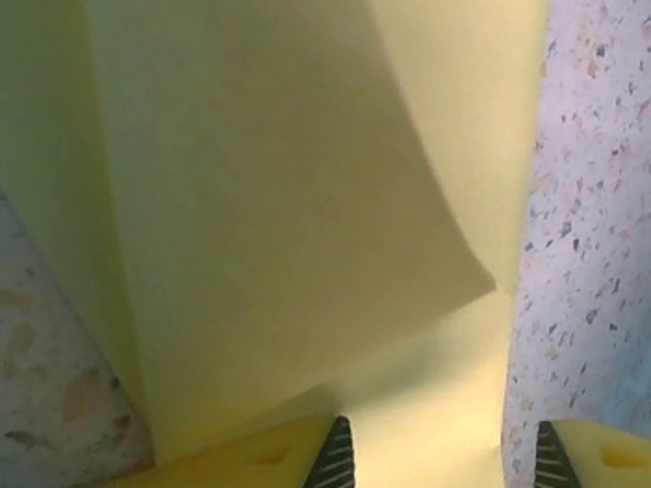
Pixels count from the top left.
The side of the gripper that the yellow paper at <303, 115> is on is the left.
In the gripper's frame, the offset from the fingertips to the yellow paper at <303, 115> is 15 mm to the left, 44 mm up and 5 mm forward.
